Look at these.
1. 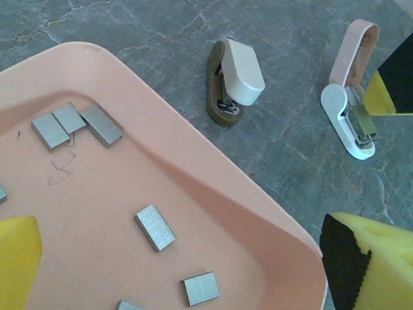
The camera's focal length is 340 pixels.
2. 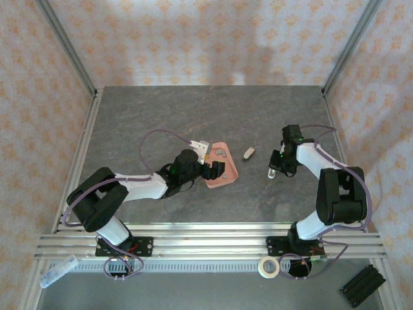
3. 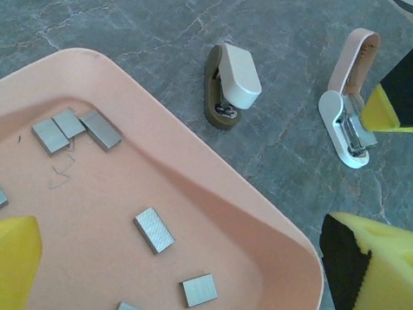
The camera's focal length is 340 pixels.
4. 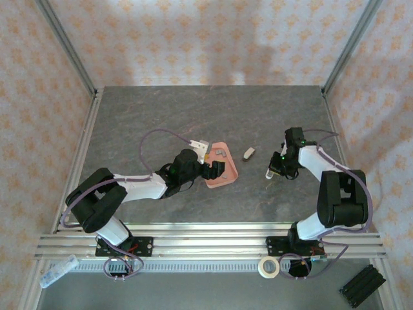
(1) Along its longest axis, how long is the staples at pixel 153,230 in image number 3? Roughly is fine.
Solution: 2 cm
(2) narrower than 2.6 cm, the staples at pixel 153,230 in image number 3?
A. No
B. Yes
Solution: B.
